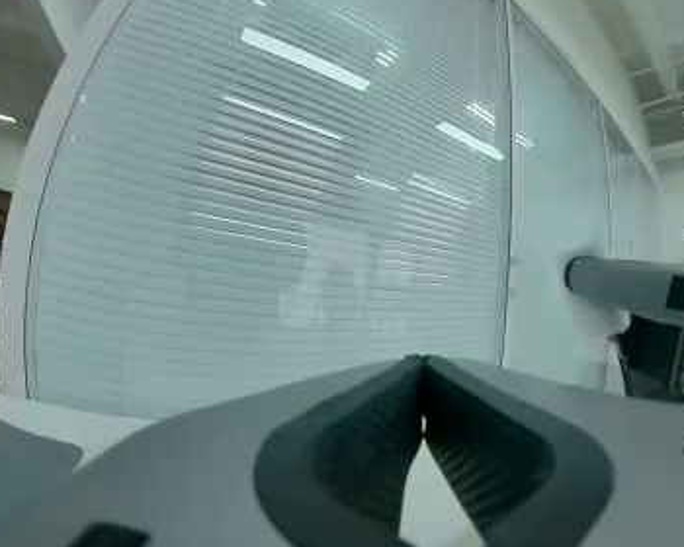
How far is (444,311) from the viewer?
72.5 cm

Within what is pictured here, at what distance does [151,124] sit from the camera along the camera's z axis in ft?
1.485

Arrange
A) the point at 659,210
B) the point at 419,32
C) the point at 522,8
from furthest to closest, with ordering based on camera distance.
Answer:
1. the point at 659,210
2. the point at 522,8
3. the point at 419,32

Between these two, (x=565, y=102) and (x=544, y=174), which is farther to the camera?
(x=565, y=102)

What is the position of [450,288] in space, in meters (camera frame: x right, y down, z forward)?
(0.274, 0.044, 0.728)

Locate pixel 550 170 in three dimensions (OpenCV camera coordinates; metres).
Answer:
(0.823, -0.389, 0.931)

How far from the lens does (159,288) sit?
0.490 meters

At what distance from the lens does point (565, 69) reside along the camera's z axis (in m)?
1.050

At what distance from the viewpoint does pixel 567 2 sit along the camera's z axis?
1091 mm

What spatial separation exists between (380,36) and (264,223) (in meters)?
0.558

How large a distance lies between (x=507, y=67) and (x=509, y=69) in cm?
1.2

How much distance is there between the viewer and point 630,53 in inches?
57.90

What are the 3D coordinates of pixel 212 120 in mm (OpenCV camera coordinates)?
(-250, -265, 491)

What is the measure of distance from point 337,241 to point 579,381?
4.519 feet

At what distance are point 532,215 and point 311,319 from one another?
0.815m

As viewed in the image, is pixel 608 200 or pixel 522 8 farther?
pixel 608 200

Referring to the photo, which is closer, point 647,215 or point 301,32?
point 301,32

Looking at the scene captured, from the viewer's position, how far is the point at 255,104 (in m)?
0.515

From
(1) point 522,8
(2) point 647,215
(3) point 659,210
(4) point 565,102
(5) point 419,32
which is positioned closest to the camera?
(5) point 419,32

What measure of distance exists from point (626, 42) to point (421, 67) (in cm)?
299.3

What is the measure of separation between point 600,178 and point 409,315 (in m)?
1.516

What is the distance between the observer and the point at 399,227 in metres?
0.658

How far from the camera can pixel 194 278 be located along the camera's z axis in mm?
510
